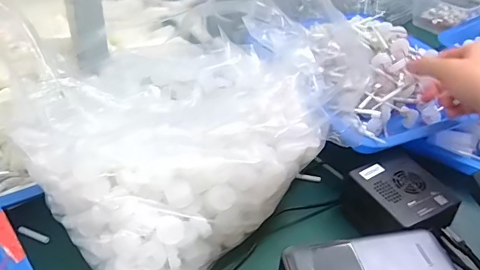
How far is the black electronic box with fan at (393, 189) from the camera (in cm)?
41.1
